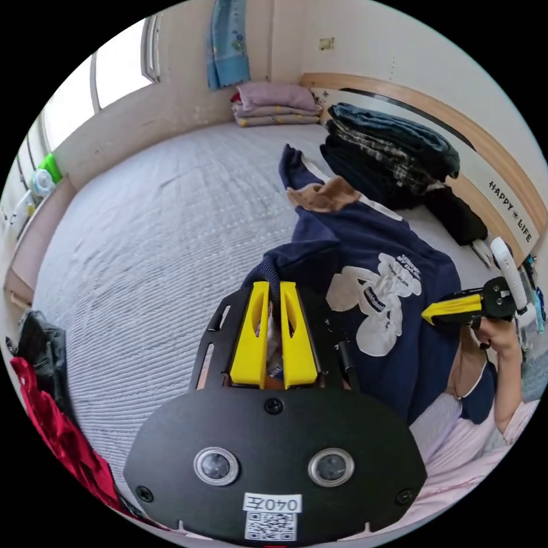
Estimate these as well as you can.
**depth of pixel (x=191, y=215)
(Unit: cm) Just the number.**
39.1

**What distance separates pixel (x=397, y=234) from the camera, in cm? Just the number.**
33.3

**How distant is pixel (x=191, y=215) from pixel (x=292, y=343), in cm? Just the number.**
43.5

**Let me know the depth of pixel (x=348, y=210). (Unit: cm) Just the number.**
37.6

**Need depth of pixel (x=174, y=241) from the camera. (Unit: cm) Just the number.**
34.4

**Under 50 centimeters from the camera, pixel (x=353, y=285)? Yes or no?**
Yes

